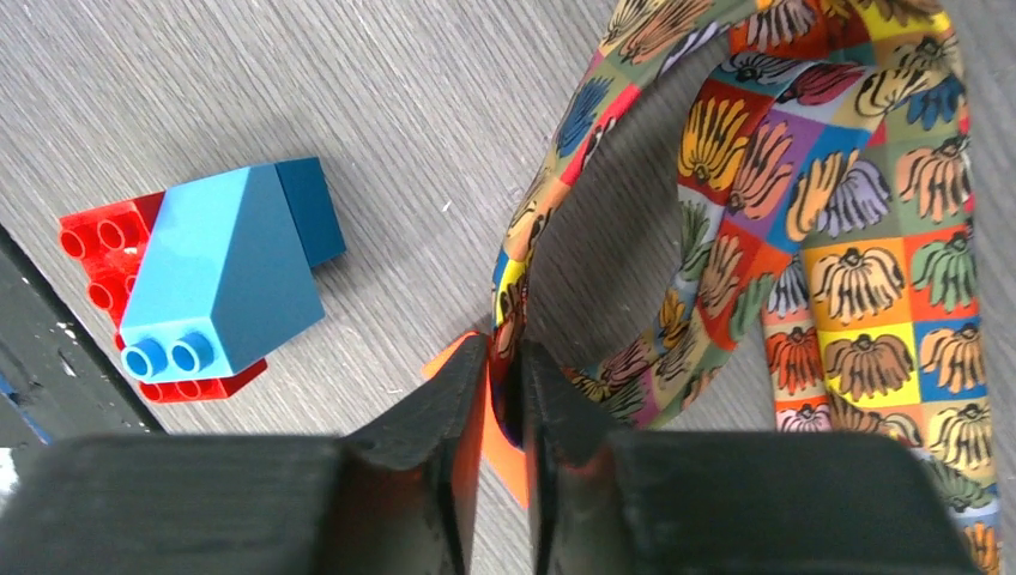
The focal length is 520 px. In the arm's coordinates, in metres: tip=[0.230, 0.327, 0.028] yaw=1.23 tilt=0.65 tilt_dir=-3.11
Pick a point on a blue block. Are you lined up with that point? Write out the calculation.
Blue block: at (223, 302)
Spot straight below the gripper: (514, 328)
Offset right in the image ≈ -0.058 m
Offset up in the image ≈ 0.021 m
Image right, in the arm's axes = (cos(yaw), sin(yaw)) = (cos(1.23), sin(1.23)) = (0.334, 0.942)
Image up, in the arm's axes = (-sin(yaw), cos(yaw)) = (-0.942, 0.334)
Move = offset right × image right + offset up × image up = -0.058 × (0.334, 0.942) + 0.021 × (-0.942, 0.334) = (-0.039, -0.048) m
New position = tip + move = (0.230, 0.327) + (-0.039, -0.048) = (0.191, 0.279) m
Distance to move = √((-0.039)² + (-0.048)²) = 0.062 m
Lined up (within 0.02 m)? 0.062 ≥ 0.02, so no
